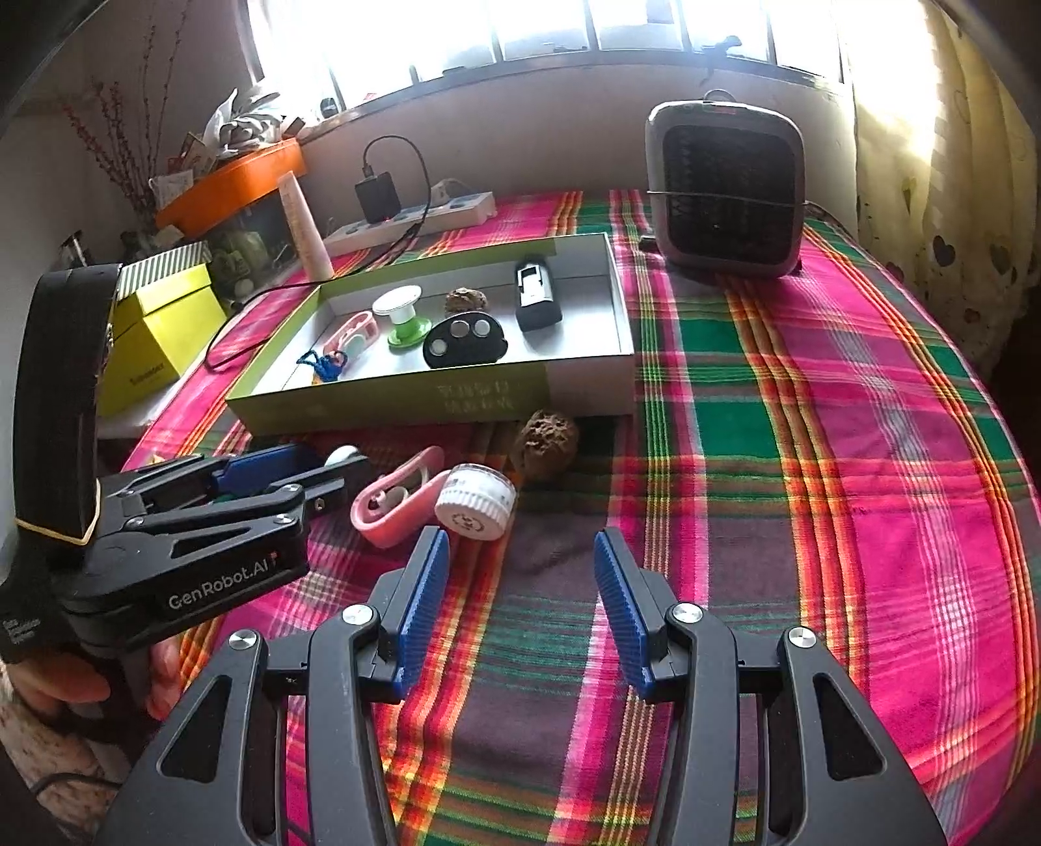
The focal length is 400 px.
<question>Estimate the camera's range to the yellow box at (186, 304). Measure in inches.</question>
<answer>14.6 inches</answer>
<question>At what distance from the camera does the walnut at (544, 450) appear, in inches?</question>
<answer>6.0 inches</answer>
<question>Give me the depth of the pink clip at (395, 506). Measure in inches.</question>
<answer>6.3 inches</answer>
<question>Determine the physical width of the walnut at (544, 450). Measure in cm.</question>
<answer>2.3 centimeters</answer>
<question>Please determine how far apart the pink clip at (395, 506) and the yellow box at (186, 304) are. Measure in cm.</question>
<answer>48.2 centimeters</answer>
